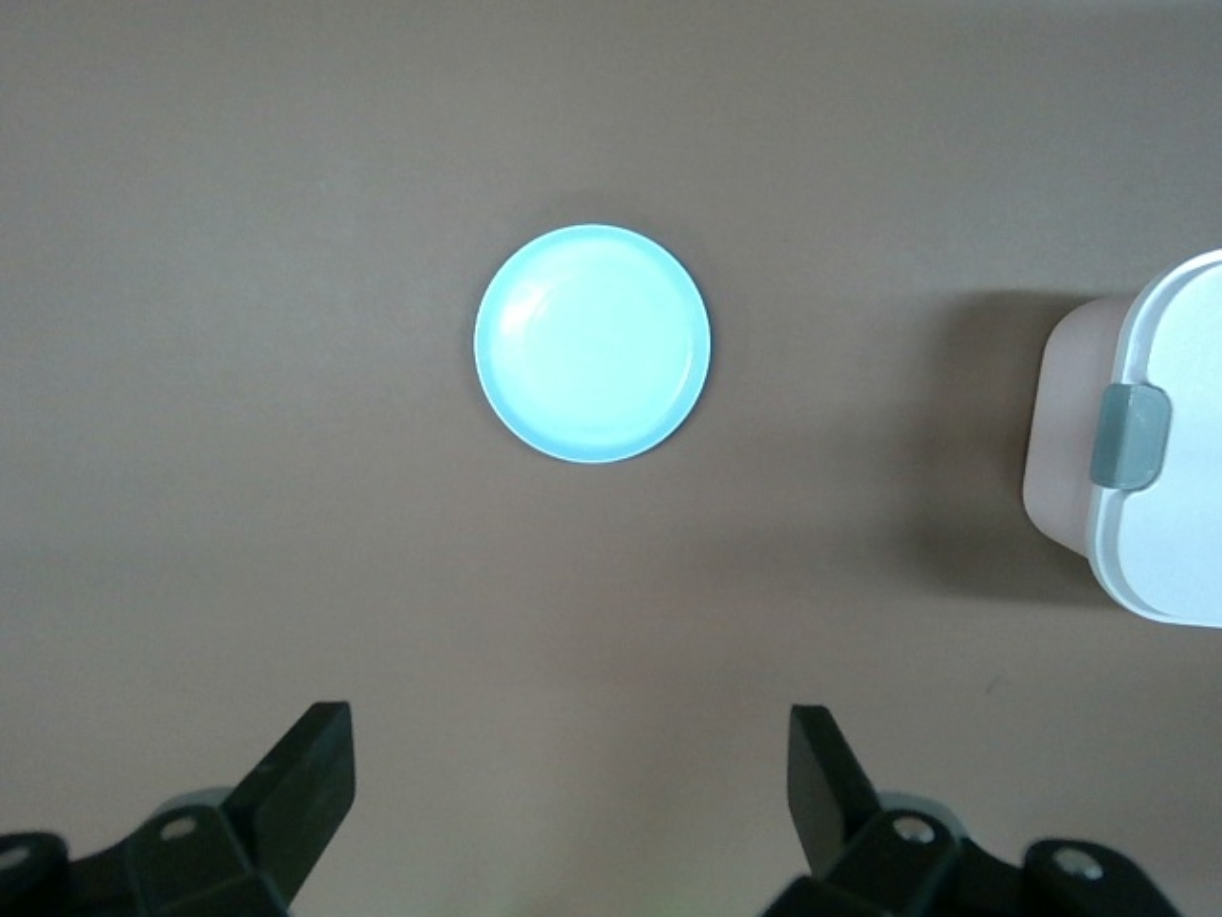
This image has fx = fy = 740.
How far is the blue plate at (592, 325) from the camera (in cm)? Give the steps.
Real size ≈ 18.4 cm
Opposite edges: (592, 226), (592, 461)
Size in pixels = 461 − 226 = 235 px
Distance = focal length × real size / size in pixels = 740 × 18.4 / 235 = 57.9 cm
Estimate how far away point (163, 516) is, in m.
0.622
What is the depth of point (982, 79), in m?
0.568
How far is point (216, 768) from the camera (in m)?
0.656
